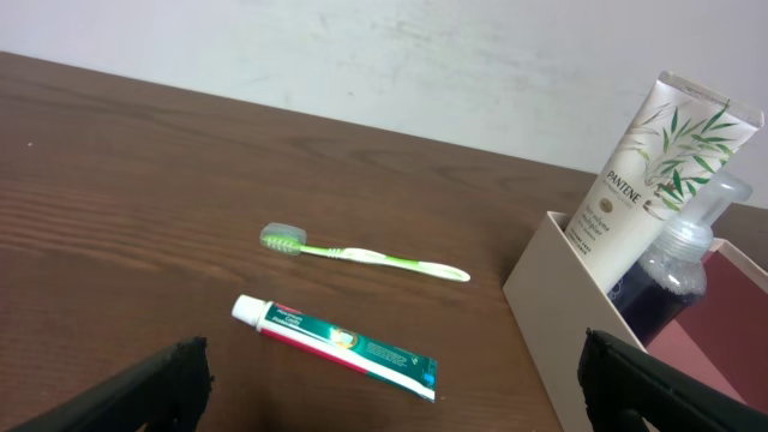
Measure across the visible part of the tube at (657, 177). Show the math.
Actual span: about 5.5 cm
Edges: (620, 143), (685, 203)
Span in pixels = sqrt((685 - 620)^2 + (203 - 143)^2) = 88 px
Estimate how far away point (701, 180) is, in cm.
21.7
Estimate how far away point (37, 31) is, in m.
0.49
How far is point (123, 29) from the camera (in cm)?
49.7
